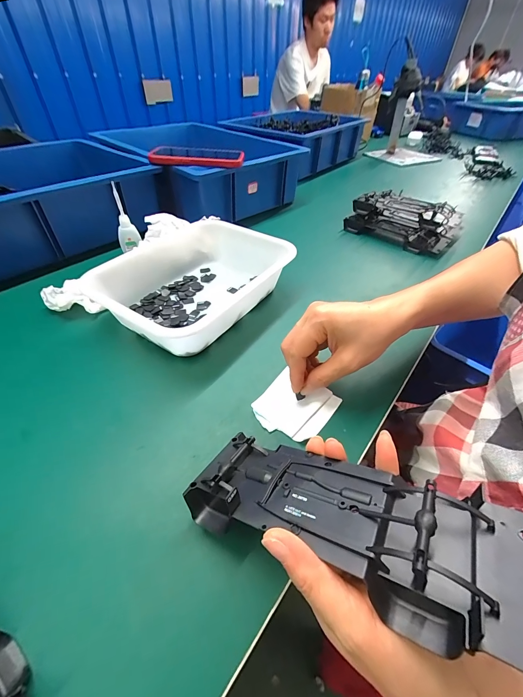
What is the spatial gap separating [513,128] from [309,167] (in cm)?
122.0

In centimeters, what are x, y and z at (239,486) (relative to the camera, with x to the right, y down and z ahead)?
(-1.5, 9.7, 20.5)

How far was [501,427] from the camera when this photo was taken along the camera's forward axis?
235 millimetres

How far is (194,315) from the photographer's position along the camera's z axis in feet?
1.30

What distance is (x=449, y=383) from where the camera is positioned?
24.69 inches

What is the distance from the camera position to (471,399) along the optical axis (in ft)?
1.30

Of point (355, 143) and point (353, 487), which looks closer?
point (353, 487)

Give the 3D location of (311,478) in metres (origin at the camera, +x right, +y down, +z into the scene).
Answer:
(0.034, 0.088, 0.196)

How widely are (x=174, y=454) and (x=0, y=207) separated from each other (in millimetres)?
417

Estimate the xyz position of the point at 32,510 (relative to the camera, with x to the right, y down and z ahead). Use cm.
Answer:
(-17.9, 12.6, 22.6)

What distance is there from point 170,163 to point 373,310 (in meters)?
0.48

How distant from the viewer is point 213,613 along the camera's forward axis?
0.613 ft

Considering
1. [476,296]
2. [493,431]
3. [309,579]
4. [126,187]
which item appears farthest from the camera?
[126,187]

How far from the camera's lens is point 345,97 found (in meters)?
1.16

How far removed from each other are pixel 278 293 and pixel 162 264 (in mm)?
178

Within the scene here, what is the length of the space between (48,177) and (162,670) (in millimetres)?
814

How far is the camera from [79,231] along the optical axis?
48.6cm

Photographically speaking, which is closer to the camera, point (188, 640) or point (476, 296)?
point (188, 640)

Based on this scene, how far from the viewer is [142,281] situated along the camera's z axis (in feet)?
1.33

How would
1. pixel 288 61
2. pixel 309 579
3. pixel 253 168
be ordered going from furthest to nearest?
pixel 288 61
pixel 253 168
pixel 309 579

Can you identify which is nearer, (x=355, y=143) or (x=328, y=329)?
(x=328, y=329)

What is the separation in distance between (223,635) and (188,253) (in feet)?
1.48

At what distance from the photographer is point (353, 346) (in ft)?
0.83
